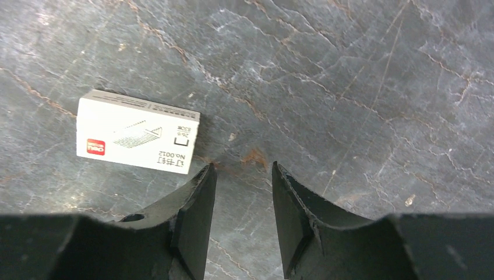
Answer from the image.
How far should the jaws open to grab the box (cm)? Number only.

3.3

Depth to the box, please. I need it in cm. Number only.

12.2

